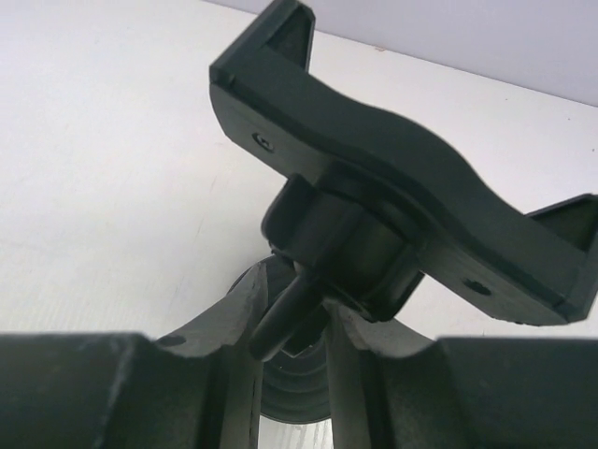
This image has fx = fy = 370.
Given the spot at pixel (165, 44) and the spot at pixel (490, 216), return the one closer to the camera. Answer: the spot at pixel (490, 216)
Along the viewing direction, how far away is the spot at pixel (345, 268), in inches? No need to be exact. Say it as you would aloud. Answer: three inches
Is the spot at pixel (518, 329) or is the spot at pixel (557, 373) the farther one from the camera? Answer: the spot at pixel (518, 329)
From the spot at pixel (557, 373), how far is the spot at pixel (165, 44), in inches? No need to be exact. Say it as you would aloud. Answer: fourteen inches
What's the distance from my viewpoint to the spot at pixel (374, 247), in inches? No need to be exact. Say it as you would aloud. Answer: three inches
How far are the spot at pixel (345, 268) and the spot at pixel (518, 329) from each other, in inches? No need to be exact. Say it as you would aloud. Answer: eleven inches
